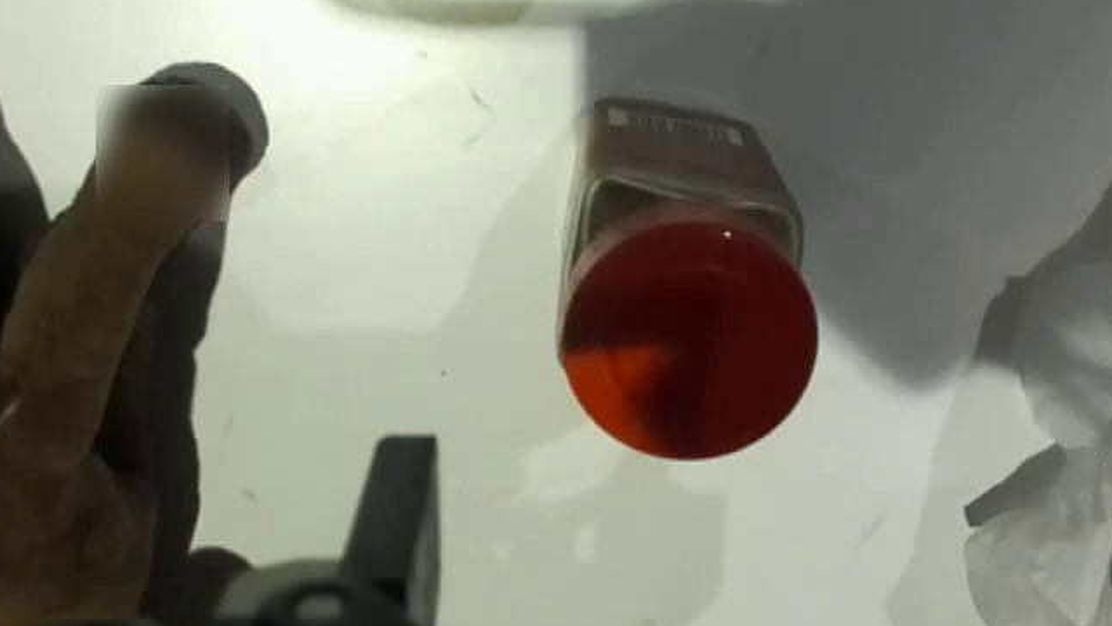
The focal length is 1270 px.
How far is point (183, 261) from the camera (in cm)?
33.1
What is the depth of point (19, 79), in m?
0.315
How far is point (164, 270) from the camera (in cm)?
33.1
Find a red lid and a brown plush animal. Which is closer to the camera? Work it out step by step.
Red lid: at (688, 313), depth ≈ 21.2 cm
Brown plush animal: at (2, 423), depth ≈ 26.5 cm
Depths: 21.2 < 26.5
Closer: red lid
